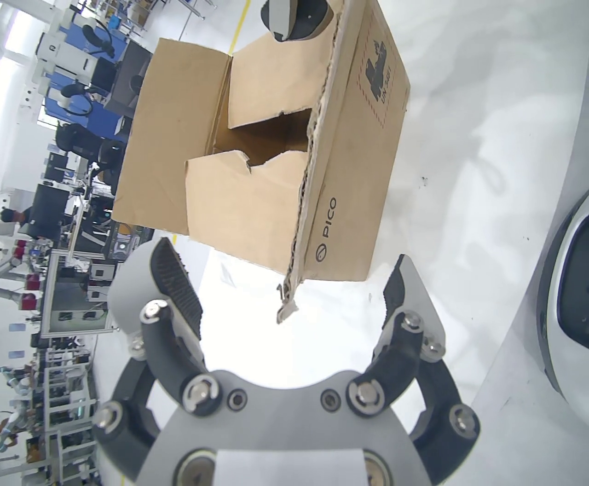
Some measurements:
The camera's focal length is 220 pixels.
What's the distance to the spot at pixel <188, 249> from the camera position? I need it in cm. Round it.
213 cm.
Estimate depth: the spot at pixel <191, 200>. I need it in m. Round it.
0.28 m.
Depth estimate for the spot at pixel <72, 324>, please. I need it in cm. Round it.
270 cm.
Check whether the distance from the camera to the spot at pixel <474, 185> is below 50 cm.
Yep.
